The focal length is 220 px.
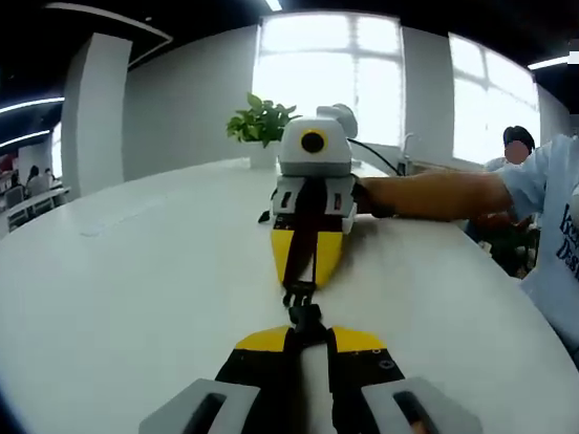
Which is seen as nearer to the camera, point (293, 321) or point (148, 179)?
point (293, 321)

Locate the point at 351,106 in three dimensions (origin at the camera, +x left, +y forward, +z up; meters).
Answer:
(-0.630, 2.044, 1.158)

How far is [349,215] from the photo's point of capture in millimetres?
201

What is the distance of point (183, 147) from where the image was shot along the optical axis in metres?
2.501

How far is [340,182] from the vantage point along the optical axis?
0.237 m

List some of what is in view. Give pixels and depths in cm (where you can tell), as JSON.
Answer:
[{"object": "light blue shirt", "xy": [578, 245]}, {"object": "potted plant", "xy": [260, 122], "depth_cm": 93.8}, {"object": "white table", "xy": [115, 277], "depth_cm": 17.2}]

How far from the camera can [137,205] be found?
429mm

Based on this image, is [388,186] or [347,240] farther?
[388,186]

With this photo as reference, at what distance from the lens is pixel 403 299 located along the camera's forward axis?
0.153 meters

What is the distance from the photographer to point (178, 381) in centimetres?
8.6

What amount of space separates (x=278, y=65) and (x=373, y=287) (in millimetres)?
2581

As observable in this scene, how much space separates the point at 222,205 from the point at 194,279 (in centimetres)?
24.2

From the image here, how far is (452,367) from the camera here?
82 mm

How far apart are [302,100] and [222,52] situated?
1.209m

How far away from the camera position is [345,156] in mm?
208

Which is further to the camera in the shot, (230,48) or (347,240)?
(230,48)

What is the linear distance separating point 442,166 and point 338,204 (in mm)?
2318

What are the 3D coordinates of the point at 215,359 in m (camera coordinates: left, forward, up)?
(0.045, 0.105, -0.082)
